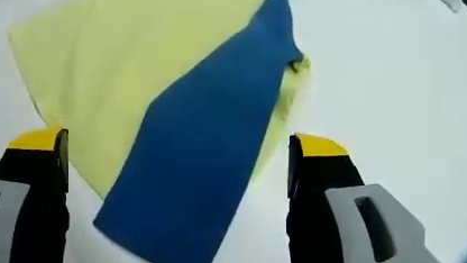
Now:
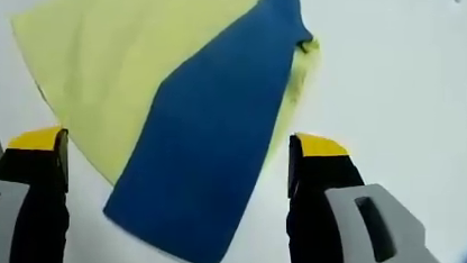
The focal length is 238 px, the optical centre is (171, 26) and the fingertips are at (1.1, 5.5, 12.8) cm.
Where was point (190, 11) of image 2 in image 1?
[183, 30]
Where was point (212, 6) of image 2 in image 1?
[205, 24]
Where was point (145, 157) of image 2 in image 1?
[135, 171]
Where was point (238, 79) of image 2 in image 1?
[227, 98]
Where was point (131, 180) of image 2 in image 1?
[122, 193]
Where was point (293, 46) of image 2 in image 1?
[284, 66]
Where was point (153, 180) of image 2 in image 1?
[141, 194]
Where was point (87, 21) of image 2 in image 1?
[82, 38]
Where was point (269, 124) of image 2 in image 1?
[257, 141]
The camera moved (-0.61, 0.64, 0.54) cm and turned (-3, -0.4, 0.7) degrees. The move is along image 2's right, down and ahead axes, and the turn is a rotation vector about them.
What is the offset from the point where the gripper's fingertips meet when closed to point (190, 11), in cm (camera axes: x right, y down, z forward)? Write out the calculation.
Same point in image 1: (183, 30)
Lens distortion: small
Corrected for the turn = (183, 30) rotated by (3, 0.4, -0.7) degrees = (185, 17)
Disparity in y = 17 - 11 = 6 px, too small to triangulate
Estimated depth ~ 29.3 cm
Right of the camera = (x - centre x) * depth / focal length = (190 - 171) * 29.3 / 238 = 2.3 cm
Down from the camera = (y - centre y) * depth / focal length = (11 - 26) * 29.3 / 238 = -1.8 cm
From the fingertips = (right, down, depth) - fingertips = (2.3, -1.8, 29.3) - (1.1, 5.5, 12.8) = (1.2, -7.3, 16.5) cm
Is that point where the fingertips would close? no
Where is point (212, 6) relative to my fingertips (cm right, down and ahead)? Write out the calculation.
Same point in image 1: (205, 24)
Lens distortion: small
Corrected for the turn = (205, 24) rotated by (3, 0.4, -0.7) degrees = (207, 11)
Disparity in x = 207 - 212 = -5 px, too small to triangulate
Estimated depth ~ 30.0 cm
Right of the camera ~ 5.3 cm
Down from the camera ~ -2.6 cm
From the fingertips = (right, down, depth) - fingertips = (5.3, -2.6, 30.0) - (1.1, 5.5, 12.8) = (4.2, -8.1, 17.2) cm
Is that point where the fingertips would close? no
